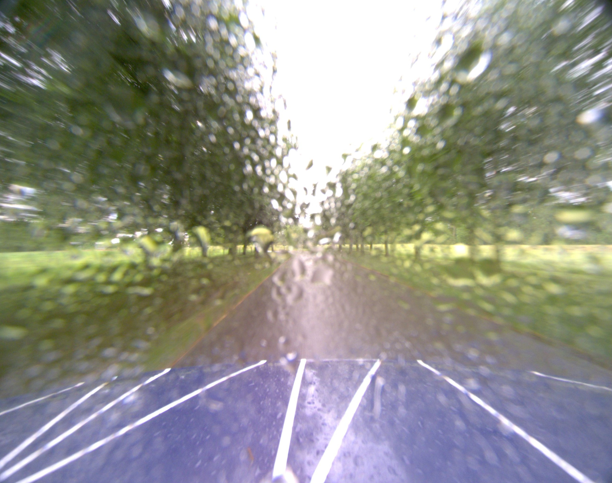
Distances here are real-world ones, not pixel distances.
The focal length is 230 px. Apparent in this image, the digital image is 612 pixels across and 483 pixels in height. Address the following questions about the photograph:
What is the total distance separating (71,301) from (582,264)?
3095 centimetres

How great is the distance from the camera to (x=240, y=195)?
66.6ft

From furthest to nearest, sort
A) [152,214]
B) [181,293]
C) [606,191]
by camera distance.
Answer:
[152,214] > [606,191] > [181,293]

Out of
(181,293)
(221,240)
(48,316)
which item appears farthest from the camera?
(221,240)

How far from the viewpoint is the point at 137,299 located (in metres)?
7.63

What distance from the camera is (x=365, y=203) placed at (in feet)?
70.3

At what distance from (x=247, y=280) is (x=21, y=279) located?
1133 cm

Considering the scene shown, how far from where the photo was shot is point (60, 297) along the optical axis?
8.35 meters

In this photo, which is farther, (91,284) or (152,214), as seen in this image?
(152,214)

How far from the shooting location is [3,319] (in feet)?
18.8

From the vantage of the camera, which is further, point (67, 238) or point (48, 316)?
point (67, 238)

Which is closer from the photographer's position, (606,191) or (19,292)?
(19,292)

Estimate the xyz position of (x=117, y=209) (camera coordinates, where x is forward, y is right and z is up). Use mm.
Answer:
(17370, -14579, 2451)

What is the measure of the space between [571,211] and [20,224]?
2656cm

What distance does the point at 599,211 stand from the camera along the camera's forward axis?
11.7m

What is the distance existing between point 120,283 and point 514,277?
21.2 metres

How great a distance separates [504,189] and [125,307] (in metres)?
19.3

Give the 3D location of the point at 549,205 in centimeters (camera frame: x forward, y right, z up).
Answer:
(1384, 1467, 217)

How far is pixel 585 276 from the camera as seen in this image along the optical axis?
13993 millimetres

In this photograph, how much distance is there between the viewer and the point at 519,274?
13.7 metres

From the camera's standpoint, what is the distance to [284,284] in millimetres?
9513

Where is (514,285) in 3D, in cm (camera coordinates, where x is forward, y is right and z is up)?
(999, 915, -195)

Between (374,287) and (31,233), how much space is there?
48.1 ft
